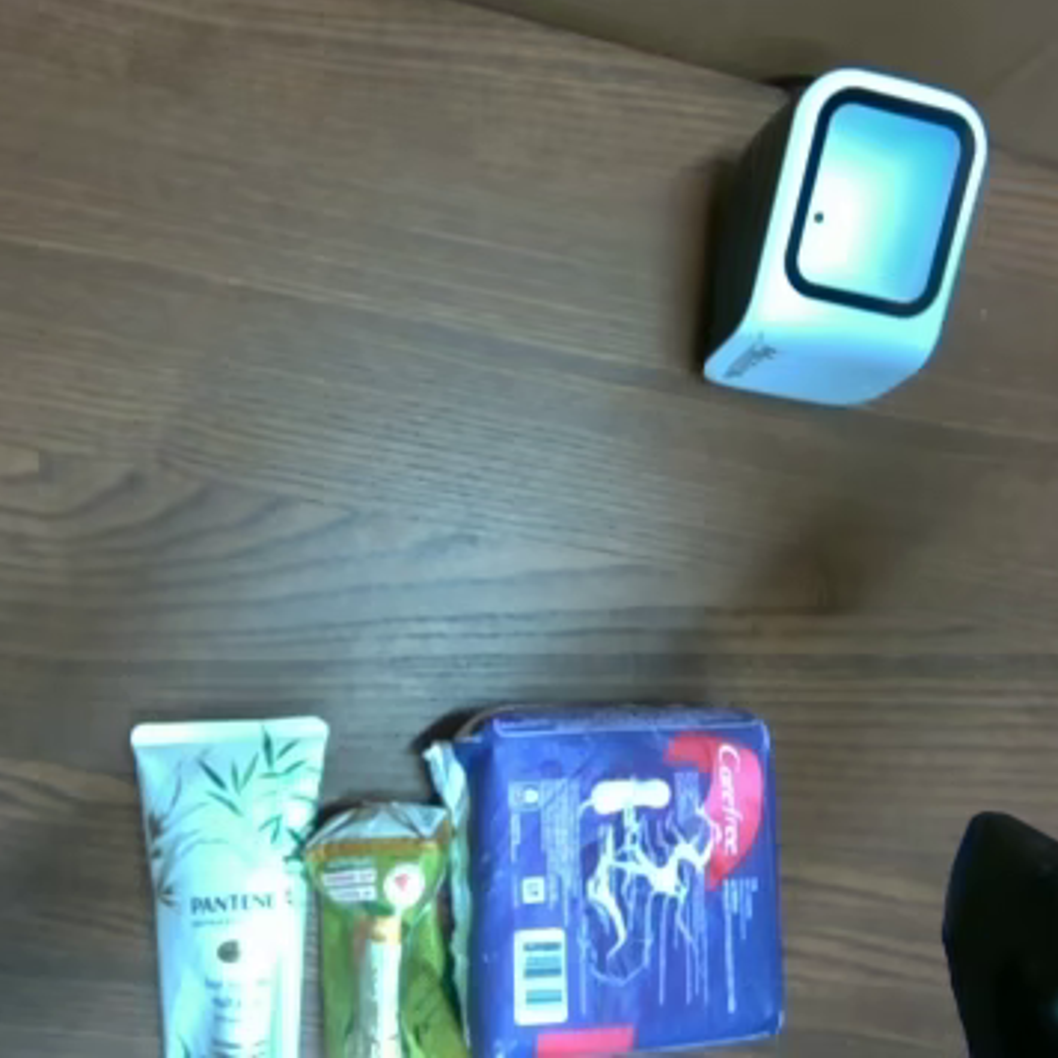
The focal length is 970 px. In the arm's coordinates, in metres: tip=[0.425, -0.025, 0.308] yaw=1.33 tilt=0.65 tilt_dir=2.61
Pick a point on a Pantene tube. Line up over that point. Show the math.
Pantene tube: pixel (230, 771)
Going straight down, the gripper lands at: (262, 726)
Gap right in the picture ≈ -0.012 m
Gap up in the picture ≈ -0.017 m
Picture right, in the arm's axes = (cos(yaw), sin(yaw)) = (cos(1.33), sin(1.33)) = (0.238, 0.971)
Picture up, in the arm's axes = (-sin(yaw), cos(yaw)) = (-0.971, 0.238)
Move = gap right × picture right + gap up × picture up = -0.012 × (0.238, 0.971) + (-0.017) × (-0.971, 0.238) = (0.014, -0.016) m
New position = tip + move = (0.425, -0.025) + (0.014, -0.016) = (0.439, -0.041) m
Length of the move = √(0.014² + (-0.016)²) = 0.021 m
Lined up before the move (within 0.02 m)? 0.021 ≥ 0.02, so no
